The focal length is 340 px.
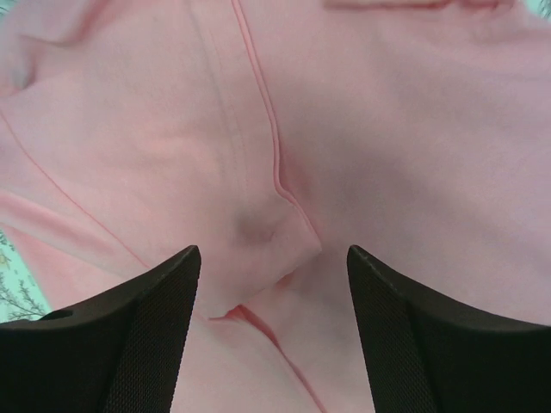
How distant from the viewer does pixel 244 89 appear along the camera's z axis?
184 millimetres

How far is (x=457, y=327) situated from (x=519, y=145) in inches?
4.86

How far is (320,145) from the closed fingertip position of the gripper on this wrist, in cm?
6.3

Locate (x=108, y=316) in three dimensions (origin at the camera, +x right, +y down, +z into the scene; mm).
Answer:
(-36, 23, 73)

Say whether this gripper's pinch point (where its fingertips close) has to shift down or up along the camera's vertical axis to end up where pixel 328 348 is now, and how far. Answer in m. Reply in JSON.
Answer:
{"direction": "down", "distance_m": 0.056}

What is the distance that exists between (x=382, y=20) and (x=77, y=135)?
0.635 feet

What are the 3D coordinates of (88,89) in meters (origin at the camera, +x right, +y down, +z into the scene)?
(-0.120, -0.077, 0.214)

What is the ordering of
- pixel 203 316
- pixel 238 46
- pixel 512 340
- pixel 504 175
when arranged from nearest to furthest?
1. pixel 512 340
2. pixel 504 175
3. pixel 238 46
4. pixel 203 316

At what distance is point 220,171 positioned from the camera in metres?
0.19

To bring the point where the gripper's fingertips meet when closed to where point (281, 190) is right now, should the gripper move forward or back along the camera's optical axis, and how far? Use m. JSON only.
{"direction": "forward", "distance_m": 0.034}

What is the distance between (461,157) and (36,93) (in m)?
0.27

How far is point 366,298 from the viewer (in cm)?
11.3

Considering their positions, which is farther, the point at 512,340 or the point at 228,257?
the point at 228,257

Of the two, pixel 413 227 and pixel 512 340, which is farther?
pixel 413 227

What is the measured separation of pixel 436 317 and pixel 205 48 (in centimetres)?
17.9

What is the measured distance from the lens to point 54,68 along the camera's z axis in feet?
0.73

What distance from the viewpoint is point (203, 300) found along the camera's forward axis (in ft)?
0.68

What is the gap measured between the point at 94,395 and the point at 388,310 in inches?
2.83

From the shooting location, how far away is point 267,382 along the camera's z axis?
0.20 meters

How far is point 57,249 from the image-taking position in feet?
0.76

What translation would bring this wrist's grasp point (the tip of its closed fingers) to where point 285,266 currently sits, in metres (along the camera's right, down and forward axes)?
(0.007, 0.012, 0.038)

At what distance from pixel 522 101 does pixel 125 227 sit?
220 millimetres

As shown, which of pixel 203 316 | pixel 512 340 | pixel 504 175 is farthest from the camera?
pixel 203 316

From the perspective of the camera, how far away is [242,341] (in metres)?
0.20

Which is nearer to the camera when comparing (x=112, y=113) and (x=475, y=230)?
(x=475, y=230)

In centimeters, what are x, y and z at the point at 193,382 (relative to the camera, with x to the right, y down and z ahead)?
(-5.3, 11.1, 21.5)

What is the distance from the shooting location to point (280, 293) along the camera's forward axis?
0.19 meters
